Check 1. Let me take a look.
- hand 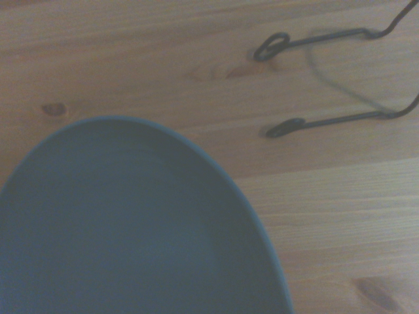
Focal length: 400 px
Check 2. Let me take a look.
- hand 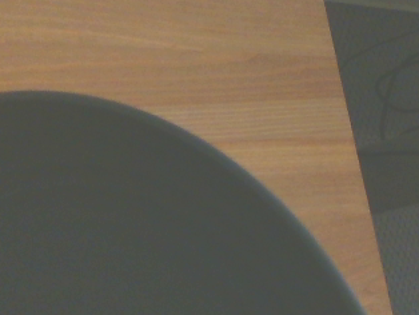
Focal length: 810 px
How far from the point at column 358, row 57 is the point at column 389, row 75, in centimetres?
9.9
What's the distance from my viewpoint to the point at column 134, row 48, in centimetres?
38.5
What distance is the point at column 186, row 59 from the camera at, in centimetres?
40.3
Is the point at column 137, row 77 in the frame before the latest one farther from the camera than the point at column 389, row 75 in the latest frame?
No
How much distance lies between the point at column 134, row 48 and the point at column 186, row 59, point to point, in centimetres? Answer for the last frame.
3.0
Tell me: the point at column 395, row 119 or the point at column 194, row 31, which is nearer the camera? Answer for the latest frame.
point at column 194, row 31
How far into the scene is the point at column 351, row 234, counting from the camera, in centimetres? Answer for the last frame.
44.8
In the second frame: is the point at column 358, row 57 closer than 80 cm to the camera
No
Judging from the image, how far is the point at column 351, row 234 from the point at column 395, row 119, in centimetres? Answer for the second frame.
136.8
